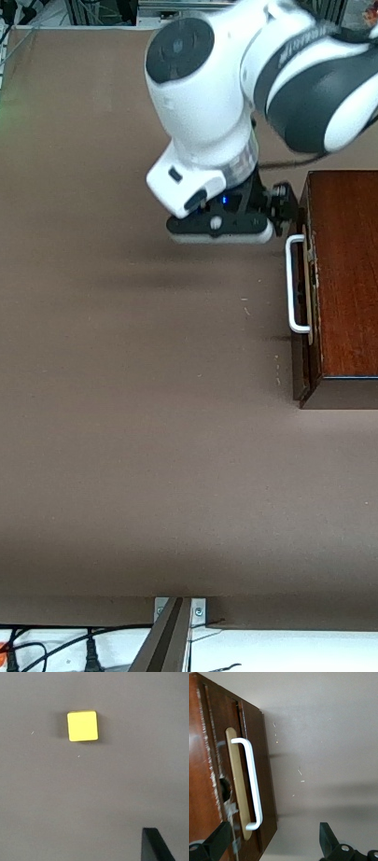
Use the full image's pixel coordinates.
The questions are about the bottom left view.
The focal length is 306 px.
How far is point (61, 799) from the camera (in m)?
0.591
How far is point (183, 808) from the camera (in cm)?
58.1
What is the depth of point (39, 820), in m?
0.597
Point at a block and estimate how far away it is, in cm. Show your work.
Position in the image: (82, 725)
Edges: (67, 727), (98, 725)
Size in the image = √((98 - 67)² + (727 - 725)²) = 31 px
Actual size ≈ 5.4 cm
Distance = focal length · actual size / size in the image = 306 · 5.4 / 31 = 53.3 cm
